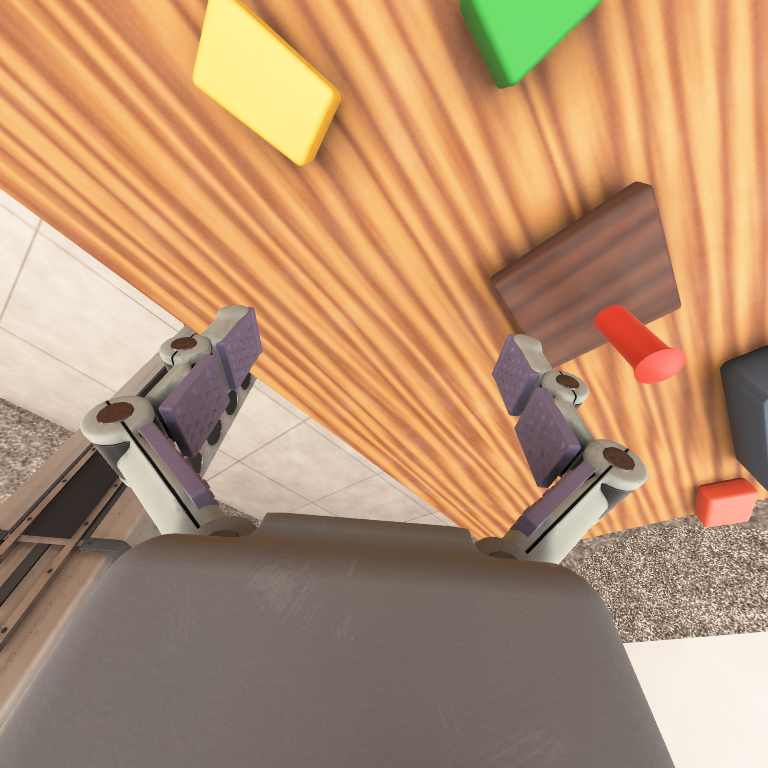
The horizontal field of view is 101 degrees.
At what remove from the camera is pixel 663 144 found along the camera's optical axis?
0.227 meters

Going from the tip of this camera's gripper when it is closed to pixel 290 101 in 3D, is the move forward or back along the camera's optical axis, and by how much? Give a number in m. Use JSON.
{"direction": "forward", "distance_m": 0.054}

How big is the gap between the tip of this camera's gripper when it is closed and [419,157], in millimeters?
186

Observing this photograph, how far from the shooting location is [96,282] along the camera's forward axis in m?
1.182

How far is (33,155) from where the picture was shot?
24.9 centimetres

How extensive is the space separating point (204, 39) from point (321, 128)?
72 millimetres

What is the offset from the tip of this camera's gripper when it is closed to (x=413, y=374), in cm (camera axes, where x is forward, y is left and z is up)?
(23.9, -3.7, -0.7)

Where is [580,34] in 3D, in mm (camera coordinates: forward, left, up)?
(194, -122, 217)

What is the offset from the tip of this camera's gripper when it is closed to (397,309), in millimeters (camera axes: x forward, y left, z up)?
(184, -15, 58)

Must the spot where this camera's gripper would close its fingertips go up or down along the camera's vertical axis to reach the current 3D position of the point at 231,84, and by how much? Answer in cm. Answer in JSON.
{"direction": "up", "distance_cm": 16.2}

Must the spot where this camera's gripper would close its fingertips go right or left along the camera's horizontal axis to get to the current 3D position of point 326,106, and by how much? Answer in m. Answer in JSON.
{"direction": "left", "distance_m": 0.034}

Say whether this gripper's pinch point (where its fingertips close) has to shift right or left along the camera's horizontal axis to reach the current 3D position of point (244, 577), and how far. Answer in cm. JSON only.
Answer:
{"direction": "left", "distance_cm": 1.8}

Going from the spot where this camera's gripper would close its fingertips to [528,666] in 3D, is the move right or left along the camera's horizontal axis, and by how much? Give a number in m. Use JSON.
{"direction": "right", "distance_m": 0.019}

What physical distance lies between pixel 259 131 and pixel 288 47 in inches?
1.83

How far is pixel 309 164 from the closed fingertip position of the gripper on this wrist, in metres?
0.195

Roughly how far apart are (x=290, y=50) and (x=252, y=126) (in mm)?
46

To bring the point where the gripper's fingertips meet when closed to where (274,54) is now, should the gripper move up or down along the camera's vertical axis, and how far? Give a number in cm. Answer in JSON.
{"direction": "up", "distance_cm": 17.0}

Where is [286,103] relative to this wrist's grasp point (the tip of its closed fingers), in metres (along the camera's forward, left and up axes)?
(0.054, 0.059, 0.154)

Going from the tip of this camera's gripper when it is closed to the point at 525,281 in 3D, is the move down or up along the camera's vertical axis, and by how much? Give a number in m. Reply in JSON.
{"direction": "up", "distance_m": 0.067}

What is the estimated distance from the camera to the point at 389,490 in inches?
80.86
